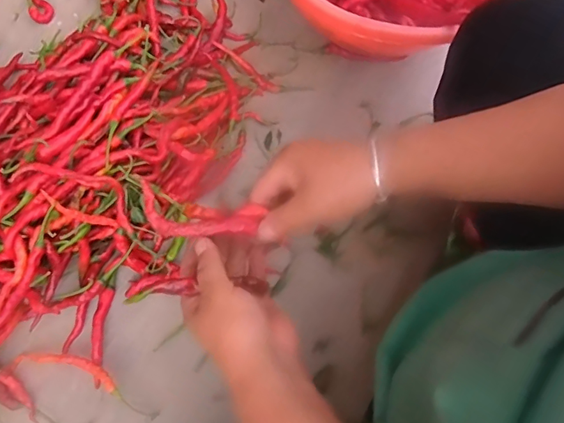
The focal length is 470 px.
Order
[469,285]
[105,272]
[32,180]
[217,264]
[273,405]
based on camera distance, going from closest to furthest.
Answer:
[273,405], [217,264], [469,285], [32,180], [105,272]

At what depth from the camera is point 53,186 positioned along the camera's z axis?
0.47 metres

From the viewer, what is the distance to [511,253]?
1.278ft

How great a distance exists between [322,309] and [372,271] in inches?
2.91

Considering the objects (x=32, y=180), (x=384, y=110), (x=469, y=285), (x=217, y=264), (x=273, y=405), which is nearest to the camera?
(x=273, y=405)

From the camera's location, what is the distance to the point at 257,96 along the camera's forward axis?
2.051 ft

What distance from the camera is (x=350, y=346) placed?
537 mm

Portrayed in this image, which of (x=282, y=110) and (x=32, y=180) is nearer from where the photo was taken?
(x=32, y=180)

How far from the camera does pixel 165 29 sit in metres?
0.62

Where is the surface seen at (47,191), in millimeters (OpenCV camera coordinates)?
(-234, -20, 465)

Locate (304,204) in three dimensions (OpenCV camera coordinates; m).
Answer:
(0.017, -0.005, 0.357)

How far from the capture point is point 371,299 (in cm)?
55.3

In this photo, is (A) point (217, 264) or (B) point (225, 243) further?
(B) point (225, 243)

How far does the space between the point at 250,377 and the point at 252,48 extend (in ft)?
1.59

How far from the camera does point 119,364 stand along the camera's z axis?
0.49m

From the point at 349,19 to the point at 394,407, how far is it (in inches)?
14.43

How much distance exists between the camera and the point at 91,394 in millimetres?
491

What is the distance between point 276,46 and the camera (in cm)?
66.0

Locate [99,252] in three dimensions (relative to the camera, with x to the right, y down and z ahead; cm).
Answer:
(-19.9, 4.4, 51.3)

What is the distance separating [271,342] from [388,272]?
268mm

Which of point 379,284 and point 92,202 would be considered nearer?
point 92,202

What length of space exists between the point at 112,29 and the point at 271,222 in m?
0.36

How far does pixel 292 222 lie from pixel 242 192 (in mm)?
227
